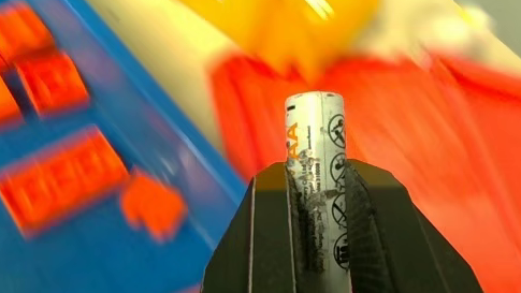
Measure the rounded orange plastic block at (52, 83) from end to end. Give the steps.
True size ≈ 3.0 cm
Edges: (28, 93), (77, 73)
Apparent size = √((77 - 28)² + (93 - 73)²) = 53 px
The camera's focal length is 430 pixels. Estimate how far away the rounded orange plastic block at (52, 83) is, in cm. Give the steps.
Depth = focal length × true size / apparent size = 430 × 3.0 / 53 = 24.3 cm
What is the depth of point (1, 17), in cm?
25.9
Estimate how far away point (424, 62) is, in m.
0.37
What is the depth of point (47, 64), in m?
0.26
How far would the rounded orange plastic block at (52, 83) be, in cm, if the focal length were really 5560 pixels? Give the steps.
Depth = focal length × true size / apparent size = 5560 × 3.0 / 53 = 314.7 cm
